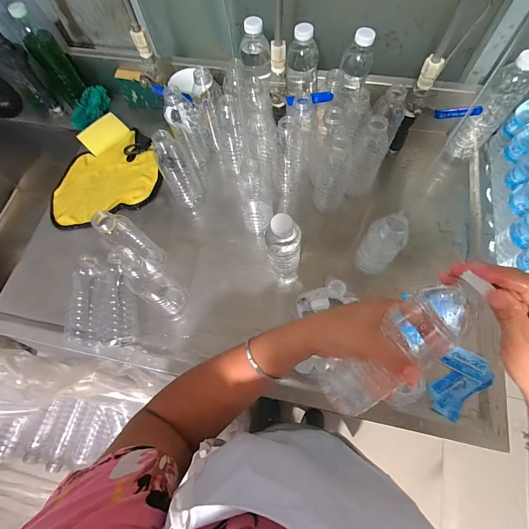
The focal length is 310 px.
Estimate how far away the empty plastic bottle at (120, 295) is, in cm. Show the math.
Opposite edges: (114, 252), (113, 345)
Physical size ≈ 16.7 cm
Apparent size = √((114 − 113)² + (345 − 252)²) = 93 px
Depth = focal length × physical size / apparent size = 310 × 16.7 / 93 = 55.7 cm
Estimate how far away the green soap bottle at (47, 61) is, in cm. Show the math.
Opposite edges: (11, 2), (78, 102)
Physical size ≈ 26.3 cm
Apparent size = √((78 − 11)² + (102 − 2)²) = 120 px
Depth = focal length × physical size / apparent size = 310 × 26.3 / 120 = 67.9 cm
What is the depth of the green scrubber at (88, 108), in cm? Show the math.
Opposite edges: (71, 120), (107, 92)
Physical size ≈ 10.9 cm
Apparent size = √((107 − 71)² + (120 − 92)²) = 46 px
Depth = focal length × physical size / apparent size = 310 × 10.9 / 46 = 73.5 cm
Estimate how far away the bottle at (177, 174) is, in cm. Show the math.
Opposite edges: (158, 130), (195, 208)
Physical size ≈ 16.2 cm
Apparent size = √((195 − 158)² + (208 − 130)²) = 86 px
Depth = focal length × physical size / apparent size = 310 × 16.2 / 86 = 58.4 cm
